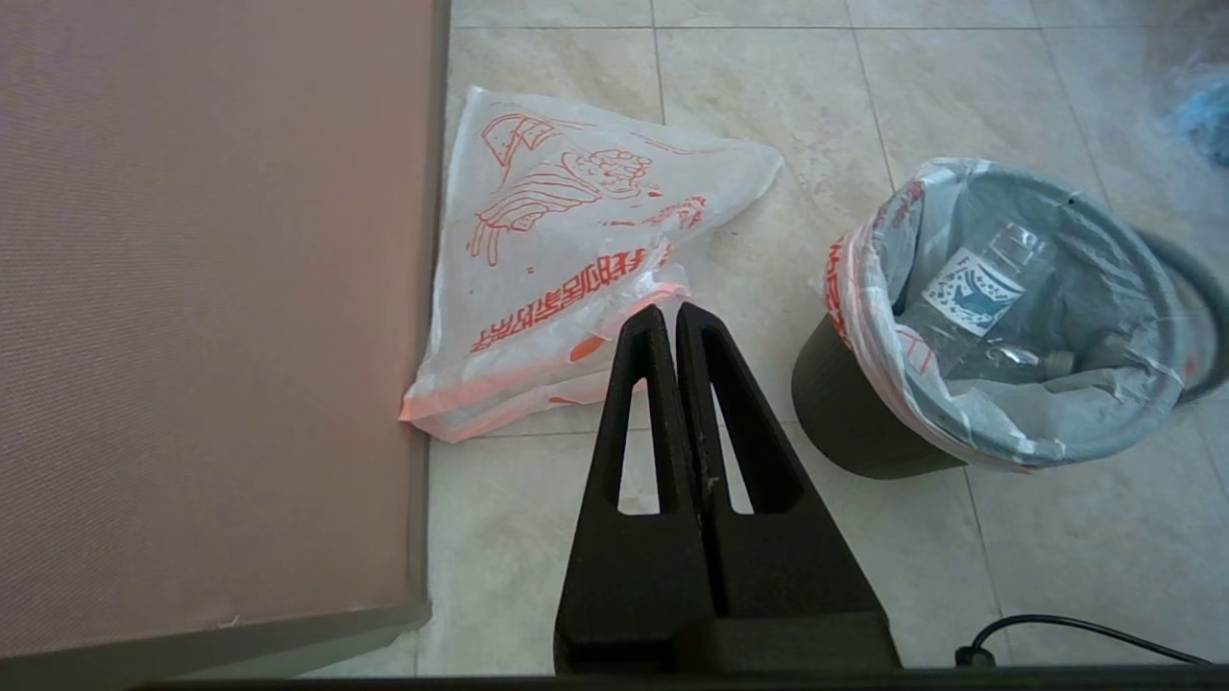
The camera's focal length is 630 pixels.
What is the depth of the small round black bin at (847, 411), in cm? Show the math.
Physical span ≈ 16.8 cm
Edges: (797, 358), (908, 476)
Span in the image = √((908 − 797)² + (476 − 358)²) = 162 px
Depth = focal length × physical span / span in the image = 630 × 16.8 / 162 = 65.3 cm
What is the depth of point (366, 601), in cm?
45.6
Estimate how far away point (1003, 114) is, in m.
0.946
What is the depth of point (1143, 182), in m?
0.908
